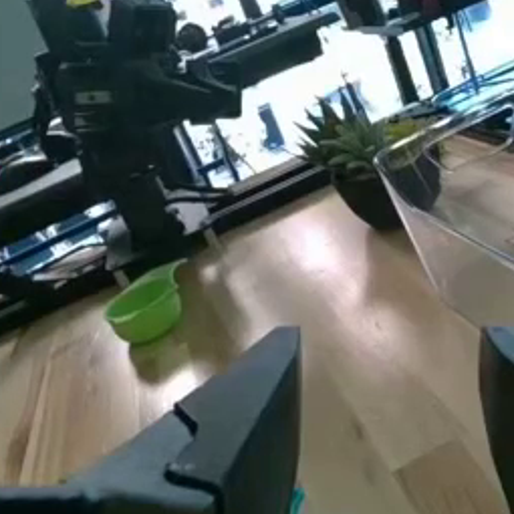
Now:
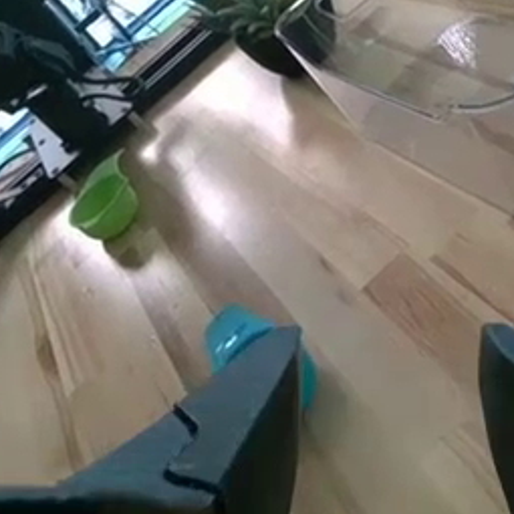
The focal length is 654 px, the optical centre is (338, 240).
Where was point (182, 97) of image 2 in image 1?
[263, 227]
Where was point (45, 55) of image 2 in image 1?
[146, 152]
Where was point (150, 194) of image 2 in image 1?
[194, 309]
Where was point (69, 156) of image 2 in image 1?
[133, 254]
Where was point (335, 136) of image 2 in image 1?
[411, 294]
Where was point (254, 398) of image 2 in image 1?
on the gripper
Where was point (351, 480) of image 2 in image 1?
out of view
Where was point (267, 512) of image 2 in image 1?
on the gripper
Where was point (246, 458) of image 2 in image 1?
on the gripper
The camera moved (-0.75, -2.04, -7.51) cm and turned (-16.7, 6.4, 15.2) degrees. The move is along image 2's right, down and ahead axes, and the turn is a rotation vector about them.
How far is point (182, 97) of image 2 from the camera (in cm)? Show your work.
Match in image 1: (263, 227)
Lens distortion: small
With the camera's turn undone = (263, 227) rotated by (16.7, -6.4, -15.2) degrees = (156, 62)
Parallax in y = 62 - 97 = -35 px
Pixels from centre = 62 - 240 = -178 px
Depth = (focal length * move down - pixels from centre * move ahead) / parallax = (654 * (-2.04) - (-178) * (-7.51)) / (-35) = (-1334.16 - 1336.78) / (-35) = -2670.94 / (-35) = 76.3 cm
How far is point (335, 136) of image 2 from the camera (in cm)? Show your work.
Match in image 1: (411, 294)
Lens distortion: small
With the camera's turn undone = (411, 294) rotated by (16.7, -6.4, -15.2) degrees = (325, 92)
Parallax in y = 92 - 136 = -44 px
Pixels from centre = 92 - 240 = -148 px
Depth = (focal length * move down - pixels from centre * move ahead) / parallax = (654 * (-2.04) - (-148) * (-7.51)) / (-44) = (-1334.16 - 1111.48) / (-44) = -2445.64 / (-44) = 55.6 cm
